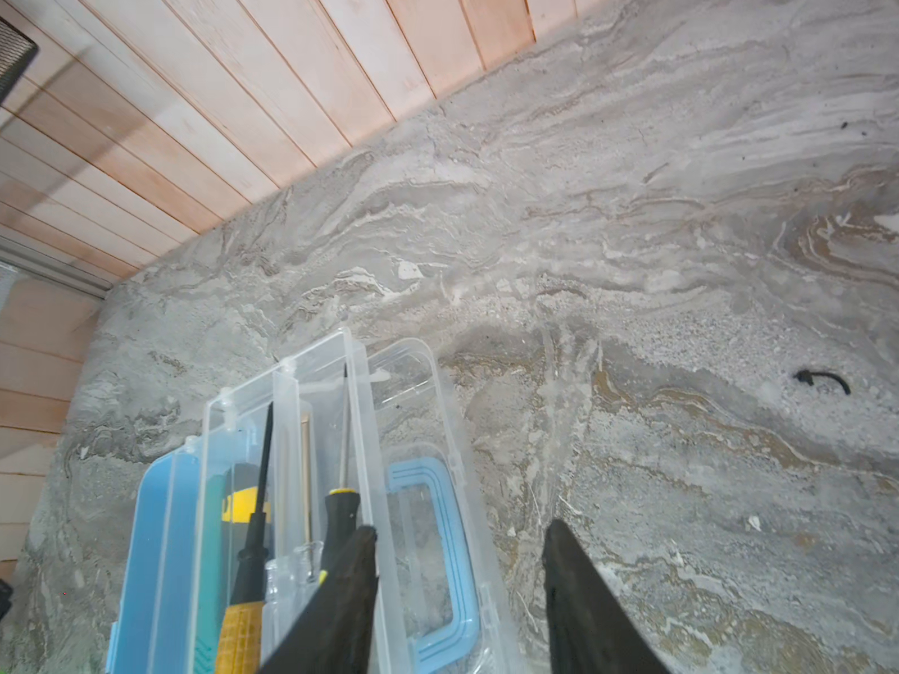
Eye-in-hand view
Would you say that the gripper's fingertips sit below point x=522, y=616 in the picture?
no

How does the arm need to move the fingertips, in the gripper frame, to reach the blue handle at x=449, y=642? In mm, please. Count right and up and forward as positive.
(+1, -203, +76)

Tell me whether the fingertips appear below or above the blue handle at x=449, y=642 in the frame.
above

